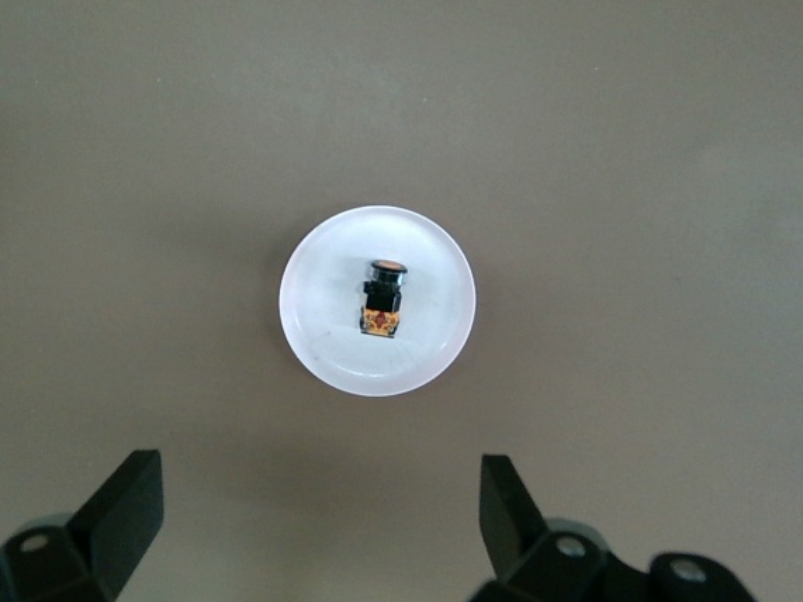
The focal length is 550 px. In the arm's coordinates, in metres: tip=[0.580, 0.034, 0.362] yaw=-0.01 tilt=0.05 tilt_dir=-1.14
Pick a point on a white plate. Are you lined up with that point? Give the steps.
White plate: pixel (328, 267)
Spot straight below the gripper: (338, 270)
Gap right in the picture ≈ -0.009 m
Gap up in the picture ≈ 0.002 m
Picture right, in the arm's axes = (cos(yaw), sin(yaw)) = (cos(-0.01), sin(-0.01)) = (1.000, -0.010)
Picture up, in the arm's axes = (-sin(yaw), cos(yaw)) = (0.010, 1.000)
Move = gap right · picture right + gap up · picture up = -0.009 · (1.000, -0.010) + 0.002 · (0.010, 1.000) = (-0.009, 0.002) m
New position = tip + move = (0.580, 0.034) + (-0.009, 0.002) = (0.571, 0.036) m
Distance to move = √((-0.009)² + 0.002²) = 0.009 m
Lined up (within 0.02 m)? 0.009 < 0.02, so yes
